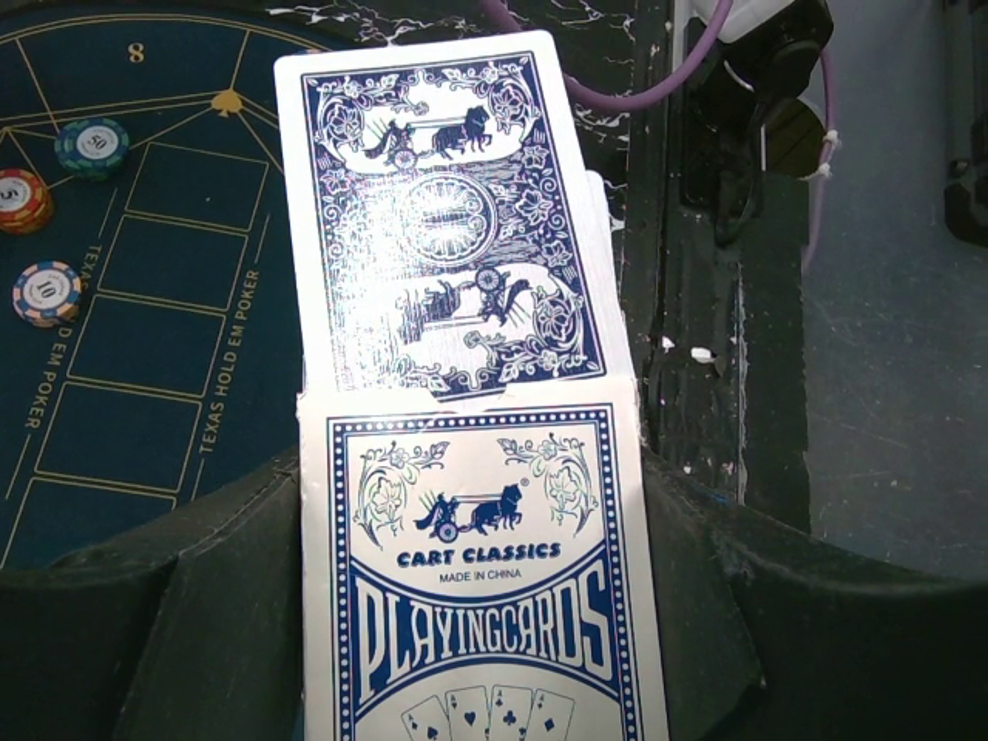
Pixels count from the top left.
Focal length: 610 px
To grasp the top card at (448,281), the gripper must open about 0.062 m.
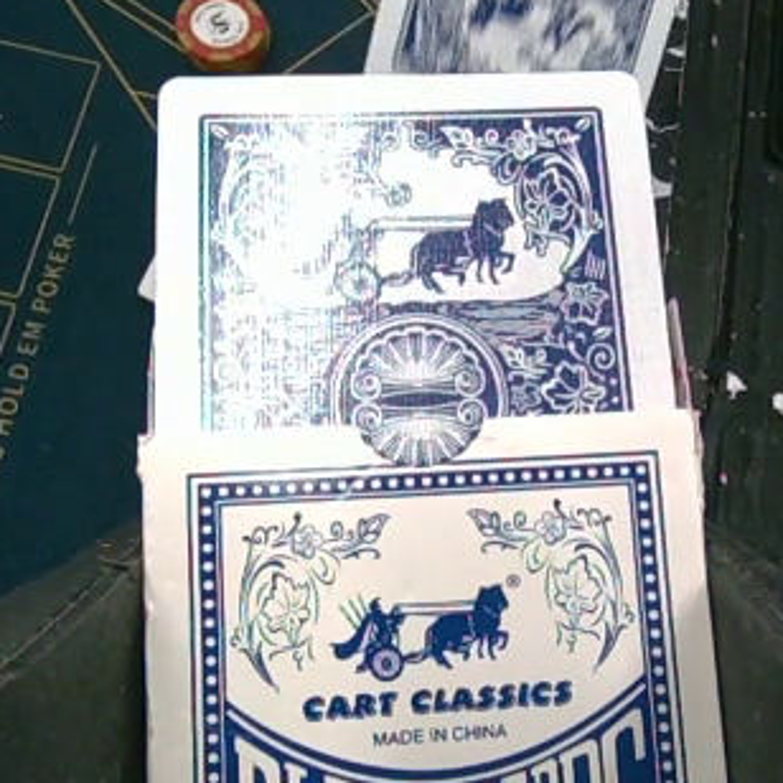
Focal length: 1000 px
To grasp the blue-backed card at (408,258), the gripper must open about 0.062 m.
